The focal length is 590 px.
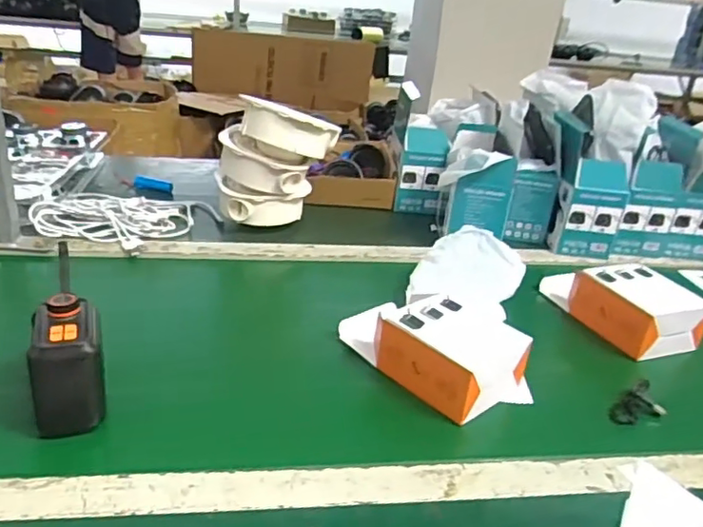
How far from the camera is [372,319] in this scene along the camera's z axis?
654mm

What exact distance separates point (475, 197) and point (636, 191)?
0.271 m

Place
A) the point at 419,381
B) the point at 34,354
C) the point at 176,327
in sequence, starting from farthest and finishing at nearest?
1. the point at 176,327
2. the point at 419,381
3. the point at 34,354

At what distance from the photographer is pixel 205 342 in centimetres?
84.2

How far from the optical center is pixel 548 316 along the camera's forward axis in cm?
84.7

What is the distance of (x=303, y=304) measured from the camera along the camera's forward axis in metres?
0.869

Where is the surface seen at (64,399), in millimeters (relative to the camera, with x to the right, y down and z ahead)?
(-230, 108, 463)

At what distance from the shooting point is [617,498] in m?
0.487

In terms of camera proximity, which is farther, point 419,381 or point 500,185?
point 500,185

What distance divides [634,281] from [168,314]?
645 mm

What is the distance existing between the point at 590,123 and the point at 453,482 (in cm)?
64.9

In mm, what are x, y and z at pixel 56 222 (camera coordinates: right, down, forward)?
(-420, -59, 822)

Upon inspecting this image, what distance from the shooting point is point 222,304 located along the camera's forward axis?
892mm

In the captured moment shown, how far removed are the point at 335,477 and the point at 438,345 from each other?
0.559 feet

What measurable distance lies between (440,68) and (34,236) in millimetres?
2299

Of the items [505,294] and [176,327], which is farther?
[176,327]

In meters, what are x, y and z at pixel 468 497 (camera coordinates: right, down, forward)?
(0.093, 0.187, 0.475)

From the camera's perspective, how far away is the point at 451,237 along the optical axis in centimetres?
81.1

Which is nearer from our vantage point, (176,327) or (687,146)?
(176,327)

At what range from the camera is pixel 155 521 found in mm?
417

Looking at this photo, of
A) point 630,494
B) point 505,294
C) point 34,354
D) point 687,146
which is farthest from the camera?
point 687,146

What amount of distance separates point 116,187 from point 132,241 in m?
0.303

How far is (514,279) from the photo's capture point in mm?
769
